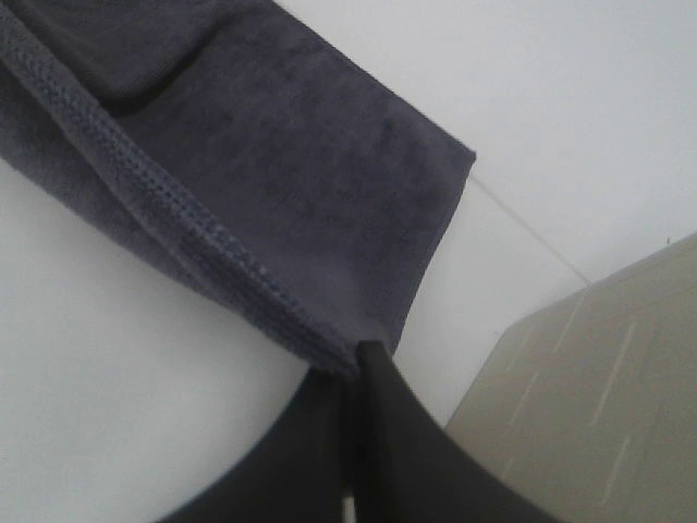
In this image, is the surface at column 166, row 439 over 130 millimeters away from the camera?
Yep
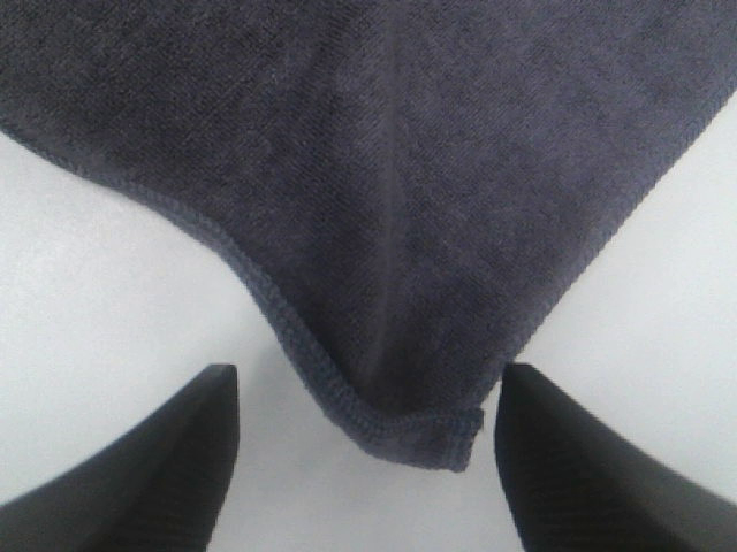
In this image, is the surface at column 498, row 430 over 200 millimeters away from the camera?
Nope
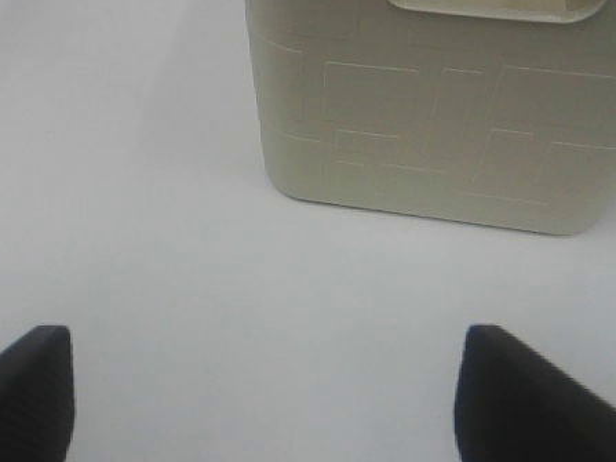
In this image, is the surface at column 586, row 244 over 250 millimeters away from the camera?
Yep
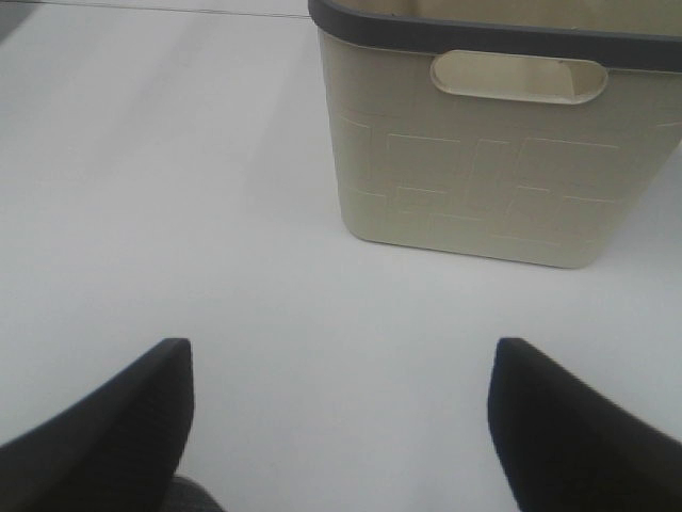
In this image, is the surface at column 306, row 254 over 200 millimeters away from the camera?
Yep
